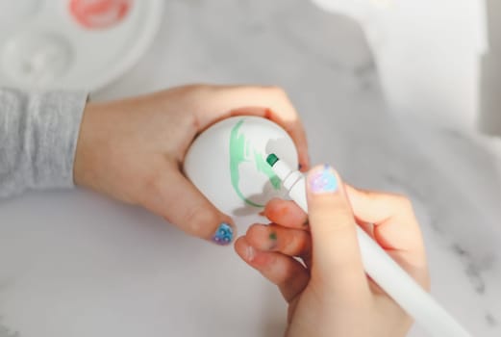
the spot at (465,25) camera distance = 526 mm.
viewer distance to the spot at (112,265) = 456 mm.
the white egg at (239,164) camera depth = 431 mm.
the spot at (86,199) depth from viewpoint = 475 mm.
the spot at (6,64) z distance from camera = 500 mm.
